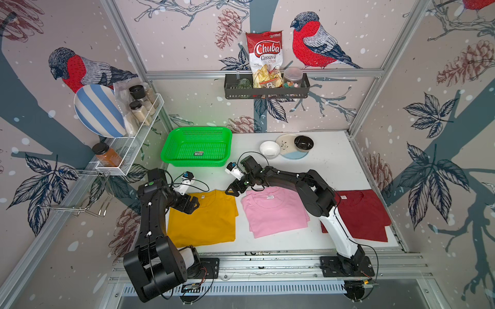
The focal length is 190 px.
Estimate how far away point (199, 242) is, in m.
0.802
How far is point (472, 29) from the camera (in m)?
0.577
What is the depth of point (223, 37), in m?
0.854
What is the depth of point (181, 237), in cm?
81.9
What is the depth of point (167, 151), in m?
1.055
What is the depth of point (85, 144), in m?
0.646
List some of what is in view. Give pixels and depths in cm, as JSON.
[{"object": "clear plastic bag", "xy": [122, 88], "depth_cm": 71.8}, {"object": "chrome wire hanger rack", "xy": [77, 191], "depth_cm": 56.6}, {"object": "clear lidded candy jar", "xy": [293, 76], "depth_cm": 83.2}, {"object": "green glass jar", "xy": [243, 83], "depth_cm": 91.6}, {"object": "orange spice jar", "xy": [107, 157], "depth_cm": 62.4}, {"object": "Chuba cassava chips bag", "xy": [265, 48], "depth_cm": 80.2}]
